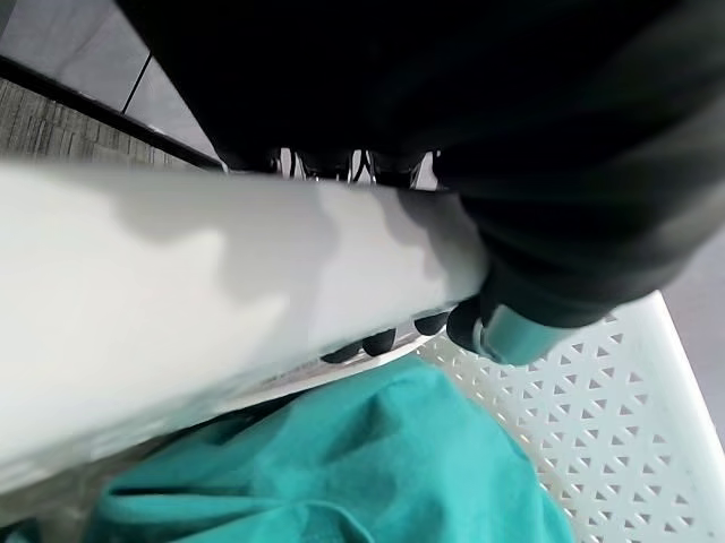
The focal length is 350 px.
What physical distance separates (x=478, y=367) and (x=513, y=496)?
0.080 metres

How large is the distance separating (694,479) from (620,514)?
4.3cm

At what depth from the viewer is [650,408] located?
0.563ft

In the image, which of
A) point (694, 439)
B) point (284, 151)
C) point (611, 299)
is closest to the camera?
point (611, 299)

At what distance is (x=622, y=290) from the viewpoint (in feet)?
0.207

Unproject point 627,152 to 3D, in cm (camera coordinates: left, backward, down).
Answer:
(-3.1, -4.3, -1.7)

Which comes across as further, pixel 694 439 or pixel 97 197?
pixel 694 439

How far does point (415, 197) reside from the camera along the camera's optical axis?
0.244 feet

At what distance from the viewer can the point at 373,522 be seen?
0.123 meters

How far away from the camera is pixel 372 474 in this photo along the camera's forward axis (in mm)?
135

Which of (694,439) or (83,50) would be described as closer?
(694,439)

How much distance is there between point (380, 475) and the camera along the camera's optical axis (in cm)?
13.5

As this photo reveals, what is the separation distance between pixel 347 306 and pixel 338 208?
1.7 centimetres

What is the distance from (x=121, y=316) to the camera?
3.8cm

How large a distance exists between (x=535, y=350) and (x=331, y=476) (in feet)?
0.292

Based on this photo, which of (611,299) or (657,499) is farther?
(657,499)

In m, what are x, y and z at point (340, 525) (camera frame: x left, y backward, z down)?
(0.010, -0.121, 0.079)

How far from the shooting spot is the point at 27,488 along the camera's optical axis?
92 millimetres

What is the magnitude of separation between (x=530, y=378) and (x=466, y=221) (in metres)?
0.171

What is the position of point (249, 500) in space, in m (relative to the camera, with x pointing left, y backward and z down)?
(0.040, -0.117, 0.069)

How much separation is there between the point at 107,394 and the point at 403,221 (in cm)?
5.4

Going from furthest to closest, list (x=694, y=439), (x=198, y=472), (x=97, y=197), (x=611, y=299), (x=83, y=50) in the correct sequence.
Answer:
(x=83, y=50) → (x=694, y=439) → (x=198, y=472) → (x=611, y=299) → (x=97, y=197)

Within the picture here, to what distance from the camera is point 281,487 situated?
0.405 feet
